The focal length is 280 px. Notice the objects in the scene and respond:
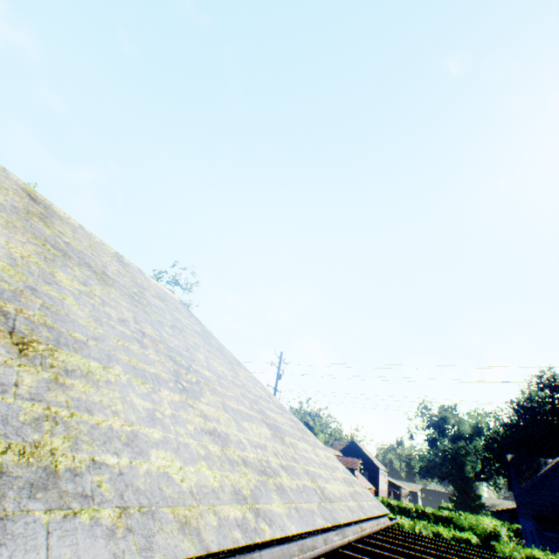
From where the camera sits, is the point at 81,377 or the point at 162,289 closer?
the point at 81,377

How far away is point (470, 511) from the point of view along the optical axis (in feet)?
229

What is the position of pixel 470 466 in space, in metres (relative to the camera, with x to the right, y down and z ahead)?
(50.06, 49.14, 73.31)

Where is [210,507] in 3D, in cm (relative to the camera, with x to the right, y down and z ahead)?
(-57, 188, 231)

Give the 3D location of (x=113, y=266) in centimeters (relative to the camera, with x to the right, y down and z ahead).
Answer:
(-351, -27, 589)

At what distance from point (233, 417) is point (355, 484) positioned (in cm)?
509

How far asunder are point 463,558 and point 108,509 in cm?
732

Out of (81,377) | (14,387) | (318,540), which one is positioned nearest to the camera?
(14,387)

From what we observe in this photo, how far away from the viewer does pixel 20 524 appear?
4.12 ft

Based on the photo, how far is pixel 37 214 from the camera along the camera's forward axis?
485 cm

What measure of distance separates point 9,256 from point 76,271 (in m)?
1.15

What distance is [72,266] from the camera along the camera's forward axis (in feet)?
13.6

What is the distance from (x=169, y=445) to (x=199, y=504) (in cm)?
55

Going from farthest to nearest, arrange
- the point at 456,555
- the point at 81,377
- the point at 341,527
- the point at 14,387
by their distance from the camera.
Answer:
the point at 456,555 > the point at 341,527 > the point at 81,377 > the point at 14,387

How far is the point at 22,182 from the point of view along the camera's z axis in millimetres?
5574

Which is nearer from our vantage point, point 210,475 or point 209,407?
point 210,475

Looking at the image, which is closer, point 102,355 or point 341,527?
point 102,355

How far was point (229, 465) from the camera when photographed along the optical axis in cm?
308

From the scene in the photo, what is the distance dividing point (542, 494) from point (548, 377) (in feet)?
86.8

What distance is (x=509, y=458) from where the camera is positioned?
41875 mm

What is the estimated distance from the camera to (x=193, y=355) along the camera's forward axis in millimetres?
5293

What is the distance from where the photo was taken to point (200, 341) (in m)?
6.68

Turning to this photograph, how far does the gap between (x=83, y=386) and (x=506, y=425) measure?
73.5 metres
